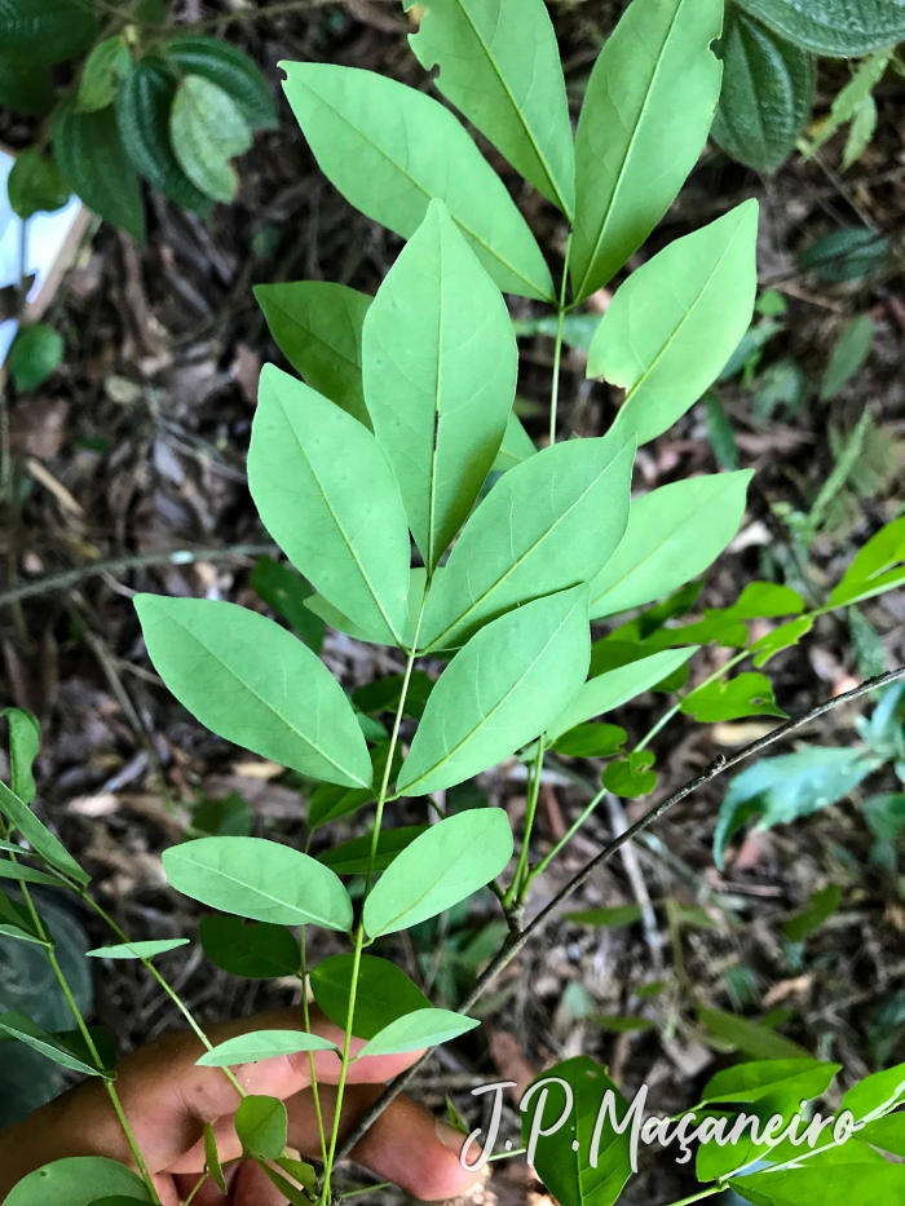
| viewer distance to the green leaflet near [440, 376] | 0.165 metres |
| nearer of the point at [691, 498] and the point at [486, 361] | the point at [486, 361] |
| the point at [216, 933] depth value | 0.243 metres |
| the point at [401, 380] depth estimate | 0.165 metres |
